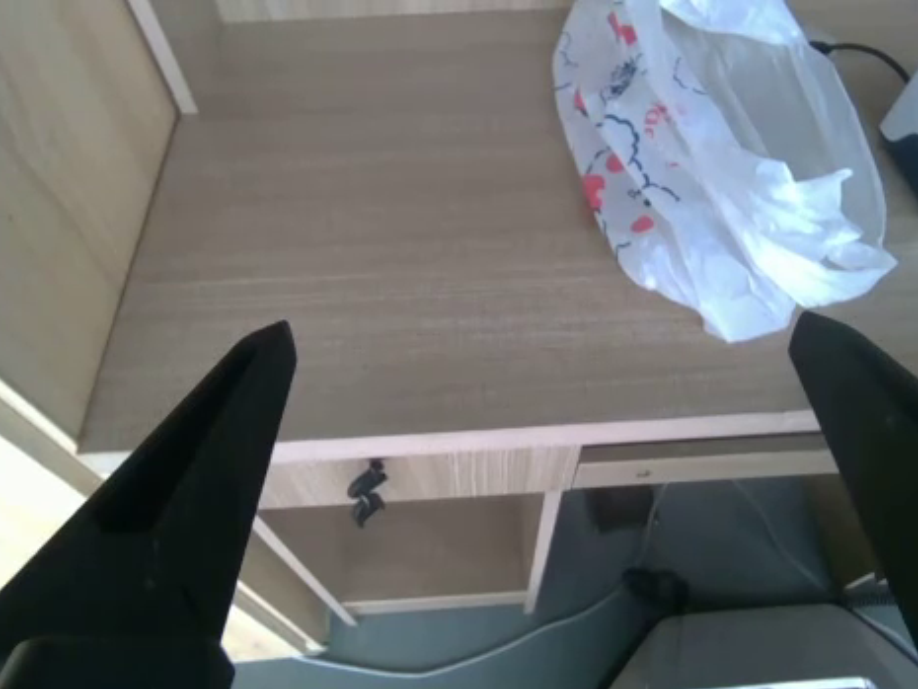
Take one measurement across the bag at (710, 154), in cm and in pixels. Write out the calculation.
Actual size ≈ 21.8 cm
Edges: (587, 194), (854, 108)
Size in the image = √((854 - 587)² + (194 - 108)²) = 281 px
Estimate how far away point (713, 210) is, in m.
0.378
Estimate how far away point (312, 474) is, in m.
0.448
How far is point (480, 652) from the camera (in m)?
0.968
